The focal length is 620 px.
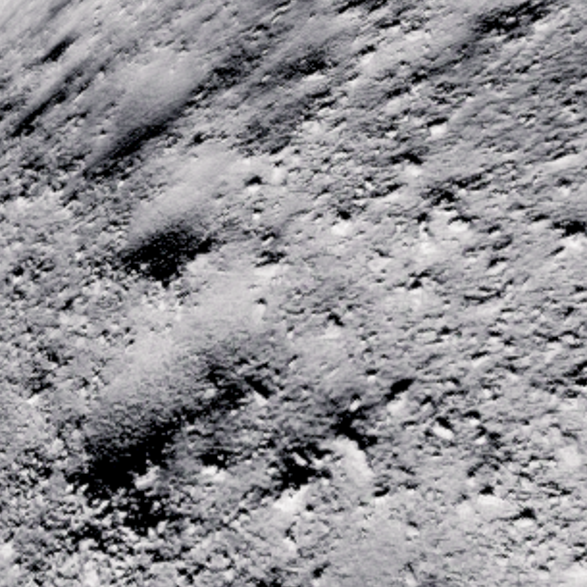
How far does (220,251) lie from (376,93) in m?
1.02

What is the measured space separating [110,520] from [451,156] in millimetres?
1951

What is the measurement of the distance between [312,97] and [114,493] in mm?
2030

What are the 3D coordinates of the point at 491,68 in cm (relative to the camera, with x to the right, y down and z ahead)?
(79, -90, 241)

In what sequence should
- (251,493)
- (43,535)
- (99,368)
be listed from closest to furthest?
(251,493)
(43,535)
(99,368)

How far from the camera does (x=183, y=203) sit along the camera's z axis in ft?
10.7

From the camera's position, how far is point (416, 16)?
2832mm

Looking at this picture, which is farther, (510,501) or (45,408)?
(45,408)

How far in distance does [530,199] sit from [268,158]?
1364 mm

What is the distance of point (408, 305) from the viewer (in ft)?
7.01

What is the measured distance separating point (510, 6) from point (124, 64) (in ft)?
10.5

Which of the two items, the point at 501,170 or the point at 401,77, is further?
the point at 401,77

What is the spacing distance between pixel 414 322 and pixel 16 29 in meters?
7.76

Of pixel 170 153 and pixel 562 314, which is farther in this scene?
pixel 170 153

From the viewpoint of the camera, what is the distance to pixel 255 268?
2685 millimetres

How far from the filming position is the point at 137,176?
145 inches

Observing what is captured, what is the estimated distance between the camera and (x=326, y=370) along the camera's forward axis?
222 centimetres

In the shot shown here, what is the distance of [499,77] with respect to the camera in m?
2.37

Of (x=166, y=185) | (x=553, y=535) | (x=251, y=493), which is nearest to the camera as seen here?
(x=553, y=535)

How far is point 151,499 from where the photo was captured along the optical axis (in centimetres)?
242

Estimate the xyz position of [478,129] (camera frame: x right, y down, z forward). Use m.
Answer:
(0.70, -0.63, 2.31)

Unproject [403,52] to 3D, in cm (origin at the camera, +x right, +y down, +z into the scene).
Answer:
(50, -111, 278)

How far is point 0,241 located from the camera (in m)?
4.42
